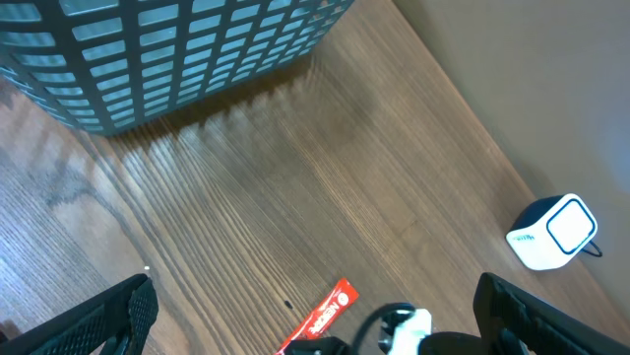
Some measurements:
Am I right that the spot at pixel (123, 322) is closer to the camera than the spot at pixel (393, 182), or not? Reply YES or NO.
YES
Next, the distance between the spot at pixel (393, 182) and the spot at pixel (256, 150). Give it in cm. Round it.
22 centimetres
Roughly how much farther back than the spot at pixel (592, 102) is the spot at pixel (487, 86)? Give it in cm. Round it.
10 centimetres
